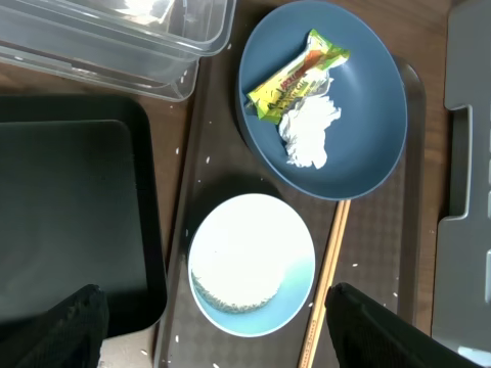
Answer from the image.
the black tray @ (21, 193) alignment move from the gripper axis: Left 0.156 m and down 0.053 m
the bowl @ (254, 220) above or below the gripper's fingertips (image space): Above
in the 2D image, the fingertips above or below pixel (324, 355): Above
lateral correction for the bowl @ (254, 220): Right
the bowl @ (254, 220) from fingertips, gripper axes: Right 0.038 m, down 0.096 m and forward 0.197 m
